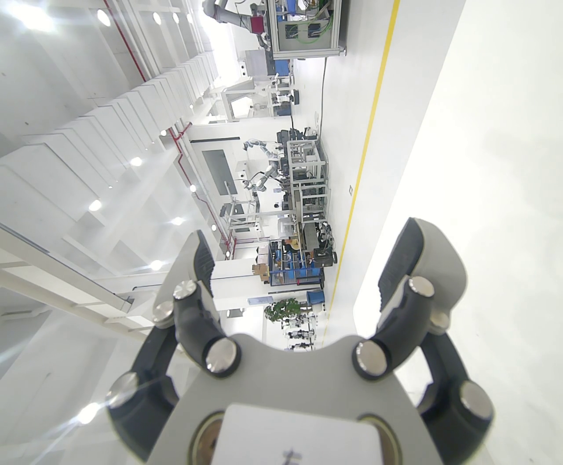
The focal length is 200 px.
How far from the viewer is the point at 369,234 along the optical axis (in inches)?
92.08

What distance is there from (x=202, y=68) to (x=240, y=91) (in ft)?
3.13

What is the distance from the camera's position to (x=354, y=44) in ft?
7.49

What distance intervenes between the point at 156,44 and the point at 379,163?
5002 millimetres

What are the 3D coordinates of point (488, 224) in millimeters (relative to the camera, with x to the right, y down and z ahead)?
(216, 8, 223)

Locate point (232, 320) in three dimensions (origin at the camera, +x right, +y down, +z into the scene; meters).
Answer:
(-2.314, 3.648, 6.900)

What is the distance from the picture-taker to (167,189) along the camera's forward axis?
5196mm

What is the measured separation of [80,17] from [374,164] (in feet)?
14.70

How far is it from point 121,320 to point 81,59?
527.7cm

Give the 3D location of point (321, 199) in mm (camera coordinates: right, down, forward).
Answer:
(529, -402, 4452)

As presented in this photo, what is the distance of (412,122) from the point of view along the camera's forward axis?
1.41m

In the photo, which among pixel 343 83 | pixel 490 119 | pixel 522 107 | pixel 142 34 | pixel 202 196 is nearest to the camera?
pixel 522 107

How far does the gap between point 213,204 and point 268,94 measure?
12.662 feet

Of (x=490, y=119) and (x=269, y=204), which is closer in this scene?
(x=490, y=119)

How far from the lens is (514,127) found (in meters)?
0.19

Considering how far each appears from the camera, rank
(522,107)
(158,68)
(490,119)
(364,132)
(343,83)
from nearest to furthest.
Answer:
(522,107) → (490,119) → (364,132) → (343,83) → (158,68)

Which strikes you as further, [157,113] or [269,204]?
[269,204]

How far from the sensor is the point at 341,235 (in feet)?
11.54

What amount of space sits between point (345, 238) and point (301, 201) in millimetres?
1273

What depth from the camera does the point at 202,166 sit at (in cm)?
617.3

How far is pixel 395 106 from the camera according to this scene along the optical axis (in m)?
1.62

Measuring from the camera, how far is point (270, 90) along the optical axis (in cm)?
547.8

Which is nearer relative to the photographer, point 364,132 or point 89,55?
point 364,132
